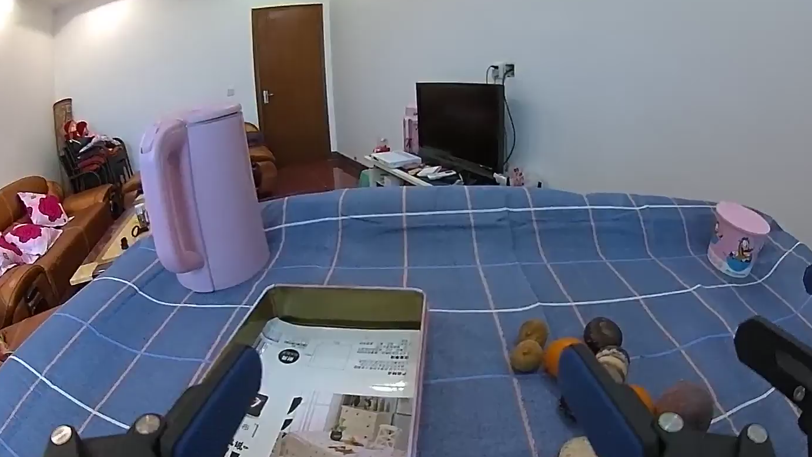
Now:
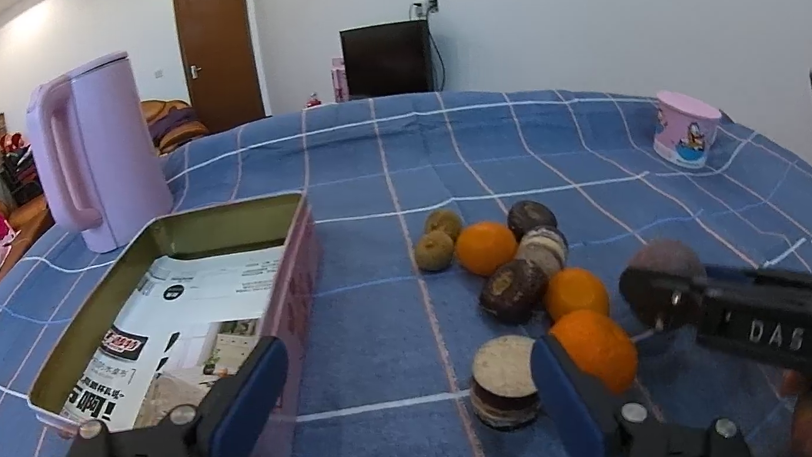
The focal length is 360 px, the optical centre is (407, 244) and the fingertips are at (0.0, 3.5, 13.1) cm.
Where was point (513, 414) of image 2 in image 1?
out of view
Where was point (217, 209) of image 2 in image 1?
[343, 290]
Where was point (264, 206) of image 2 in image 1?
[387, 294]
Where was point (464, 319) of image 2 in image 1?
[547, 416]
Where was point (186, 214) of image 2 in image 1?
[311, 288]
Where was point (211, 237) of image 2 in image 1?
[326, 309]
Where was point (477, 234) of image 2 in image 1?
[562, 347]
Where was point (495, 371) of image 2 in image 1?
out of view
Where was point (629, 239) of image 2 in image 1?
[676, 354]
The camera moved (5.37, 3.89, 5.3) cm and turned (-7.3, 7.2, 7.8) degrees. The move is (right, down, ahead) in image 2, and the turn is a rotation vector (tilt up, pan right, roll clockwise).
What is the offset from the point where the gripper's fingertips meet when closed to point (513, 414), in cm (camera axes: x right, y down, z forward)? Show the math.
Same point in image 1: out of view, so can't triangulate
Depth by eye ≈ 13.0 cm
Right of the camera ≈ 4.3 cm
Down from the camera ≈ 6.9 cm
Offset = (right, down, depth) - fingertips = (4.3, 6.9, 13.0) - (0.0, 3.5, 13.1) = (4.3, 3.4, -0.1) cm
Between the fingers? no
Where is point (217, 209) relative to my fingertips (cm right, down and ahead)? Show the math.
Same point in image 1: (343, 290)
Lens distortion: too large to triangulate
Depth by eye ≈ 25.5 cm
Right of the camera ≈ -15.0 cm
Down from the camera ≈ -2.7 cm
Offset = (right, down, depth) - fingertips = (-15.0, -2.7, 25.5) - (0.0, 3.5, 13.1) = (-15.0, -6.2, 12.4) cm
Between the fingers? no
